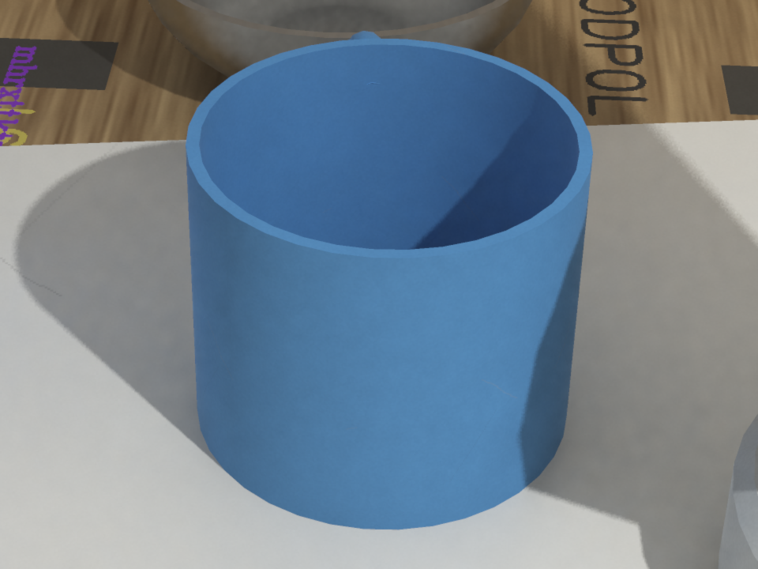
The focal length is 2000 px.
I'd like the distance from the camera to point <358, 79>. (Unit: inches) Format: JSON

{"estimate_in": 19.2}

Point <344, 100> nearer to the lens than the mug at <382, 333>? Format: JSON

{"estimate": false}

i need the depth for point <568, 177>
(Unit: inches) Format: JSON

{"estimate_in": 18.3}

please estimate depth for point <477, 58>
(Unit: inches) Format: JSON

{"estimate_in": 18.9}

